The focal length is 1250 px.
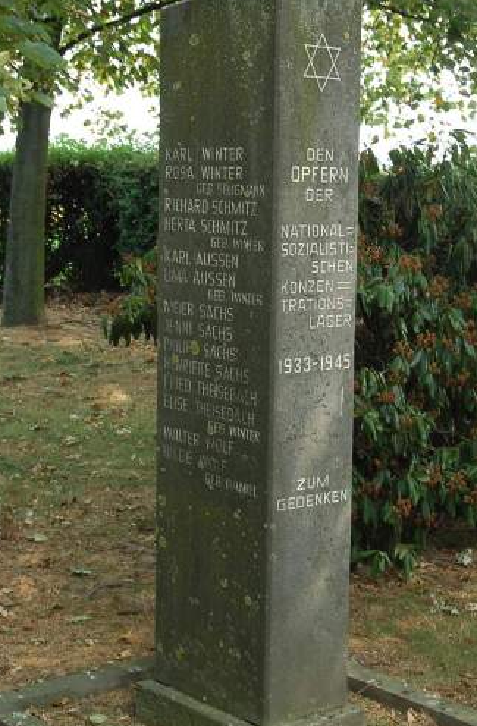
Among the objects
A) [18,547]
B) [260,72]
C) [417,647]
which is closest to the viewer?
[260,72]

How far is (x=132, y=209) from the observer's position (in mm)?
16856

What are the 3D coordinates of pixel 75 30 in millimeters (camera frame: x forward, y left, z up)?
(14693, 1907, 3901)

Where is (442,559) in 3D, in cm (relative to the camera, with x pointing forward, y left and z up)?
(690, -113, -109)

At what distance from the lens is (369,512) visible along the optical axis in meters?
6.25

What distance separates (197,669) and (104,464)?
430 cm

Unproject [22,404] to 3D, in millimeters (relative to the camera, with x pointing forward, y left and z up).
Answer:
(10516, 1807, -344)

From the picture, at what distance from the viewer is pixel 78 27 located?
46.6 feet

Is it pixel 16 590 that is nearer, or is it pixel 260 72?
pixel 260 72

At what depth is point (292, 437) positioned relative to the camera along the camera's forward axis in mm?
4228

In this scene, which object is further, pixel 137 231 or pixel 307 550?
pixel 137 231

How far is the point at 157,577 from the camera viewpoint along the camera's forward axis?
4.77 m

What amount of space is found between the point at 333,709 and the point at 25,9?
6.84 meters

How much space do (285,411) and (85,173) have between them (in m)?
13.7

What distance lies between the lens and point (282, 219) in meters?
4.10

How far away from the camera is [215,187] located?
4.35 meters

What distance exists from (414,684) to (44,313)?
33.3 ft

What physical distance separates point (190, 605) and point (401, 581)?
221 cm

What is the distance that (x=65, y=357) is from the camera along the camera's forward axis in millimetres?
12445

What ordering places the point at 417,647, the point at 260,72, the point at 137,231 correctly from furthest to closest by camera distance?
the point at 137,231
the point at 417,647
the point at 260,72

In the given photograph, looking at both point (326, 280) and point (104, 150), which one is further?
point (104, 150)

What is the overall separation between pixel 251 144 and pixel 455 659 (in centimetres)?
258

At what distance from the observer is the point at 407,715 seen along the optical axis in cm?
480
